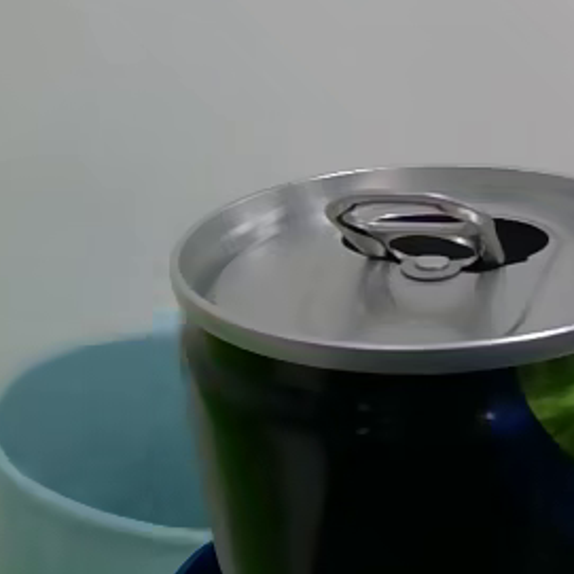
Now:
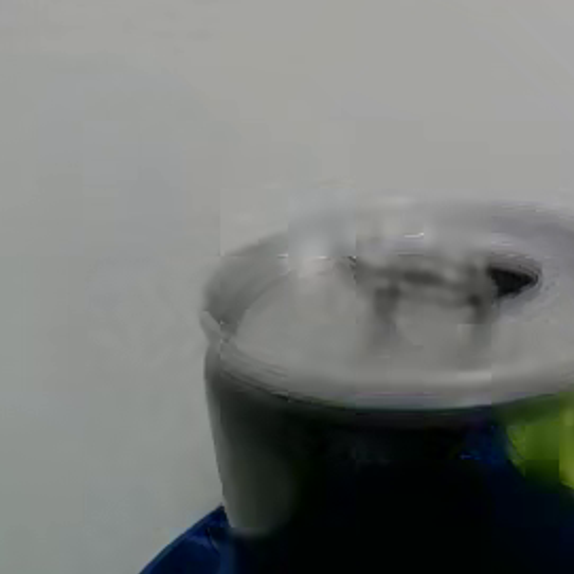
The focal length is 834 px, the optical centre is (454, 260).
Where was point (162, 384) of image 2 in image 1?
[76, 113]
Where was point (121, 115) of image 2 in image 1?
out of view
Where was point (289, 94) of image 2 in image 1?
out of view
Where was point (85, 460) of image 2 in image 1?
[25, 152]
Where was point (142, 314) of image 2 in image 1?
[73, 68]
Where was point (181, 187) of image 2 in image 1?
[104, 1]
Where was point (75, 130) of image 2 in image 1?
out of view
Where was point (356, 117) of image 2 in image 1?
out of view
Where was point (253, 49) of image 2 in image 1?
out of view
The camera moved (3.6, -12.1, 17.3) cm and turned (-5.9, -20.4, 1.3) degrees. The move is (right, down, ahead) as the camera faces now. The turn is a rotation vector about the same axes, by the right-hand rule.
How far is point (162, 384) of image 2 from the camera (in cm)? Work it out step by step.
Match in image 1: (76, 113)
Lens distortion: small
Without the rotation = (76, 113) rotated by (5.9, 20.4, -1.3) degrees = (388, 44)
Shift in y = 44 − 384 = -340 px
Pixels from centre = 44 − 260 = -216 px
Depth = (focal length × move down − pixels from centre × move ahead) ÷ shift = (834 × (-12.1) − (-216) × 17.3) ÷ (-340) = (-10091.4 − (-3736.8)) ÷ (-340) = -6354.6 ÷ (-340) = 18.7 cm
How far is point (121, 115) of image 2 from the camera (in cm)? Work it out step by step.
Match in image 1: out of view, so can't triangulate
Depth ≈ 16.3 cm
